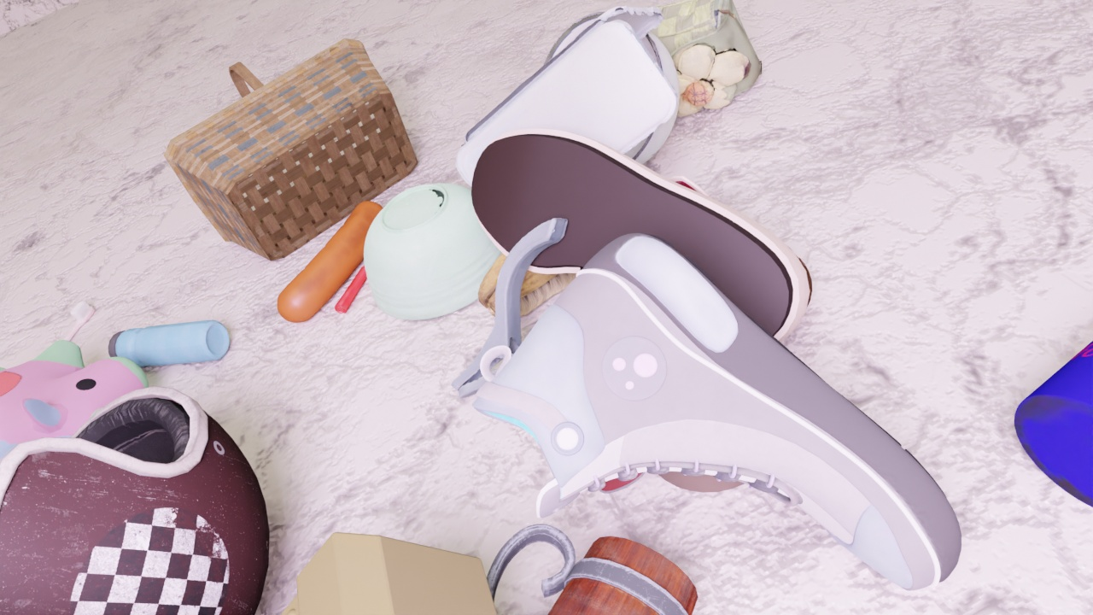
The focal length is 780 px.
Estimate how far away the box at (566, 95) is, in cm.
68.8
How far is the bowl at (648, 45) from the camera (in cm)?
76.5
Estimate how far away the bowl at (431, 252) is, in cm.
74.2
